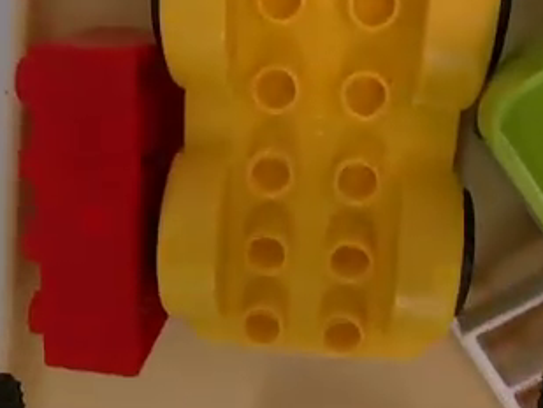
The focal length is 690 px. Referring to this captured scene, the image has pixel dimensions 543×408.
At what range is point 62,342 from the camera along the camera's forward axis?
13.9 centimetres

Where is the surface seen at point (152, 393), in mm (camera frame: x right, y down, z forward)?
(-31, 48, 180)

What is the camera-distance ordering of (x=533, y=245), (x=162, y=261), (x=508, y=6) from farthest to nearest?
(x=533, y=245) > (x=162, y=261) > (x=508, y=6)

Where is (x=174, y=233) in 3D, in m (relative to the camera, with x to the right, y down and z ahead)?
(-0.018, 0.005, 0.129)

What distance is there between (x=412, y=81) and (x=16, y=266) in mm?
110

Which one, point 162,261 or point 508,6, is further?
point 162,261

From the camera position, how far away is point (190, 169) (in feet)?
0.430

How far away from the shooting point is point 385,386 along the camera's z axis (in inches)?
6.73

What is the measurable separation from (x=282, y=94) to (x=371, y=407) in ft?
0.293

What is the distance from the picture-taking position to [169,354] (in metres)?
0.176

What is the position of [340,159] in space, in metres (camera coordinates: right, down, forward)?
(0.013, -0.008, 0.126)

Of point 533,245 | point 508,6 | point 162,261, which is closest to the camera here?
point 508,6

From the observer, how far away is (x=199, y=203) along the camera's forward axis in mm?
129

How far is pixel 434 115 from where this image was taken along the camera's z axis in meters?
0.121

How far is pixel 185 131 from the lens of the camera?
0.132 m

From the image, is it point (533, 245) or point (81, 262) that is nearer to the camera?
point (81, 262)

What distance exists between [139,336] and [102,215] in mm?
26

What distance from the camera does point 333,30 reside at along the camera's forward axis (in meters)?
0.118

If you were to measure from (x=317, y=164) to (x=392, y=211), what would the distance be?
0.017 metres

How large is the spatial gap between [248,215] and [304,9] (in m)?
0.040

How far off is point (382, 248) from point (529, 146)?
3.3 cm

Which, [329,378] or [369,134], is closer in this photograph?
[369,134]

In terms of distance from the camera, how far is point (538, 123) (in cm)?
11.5
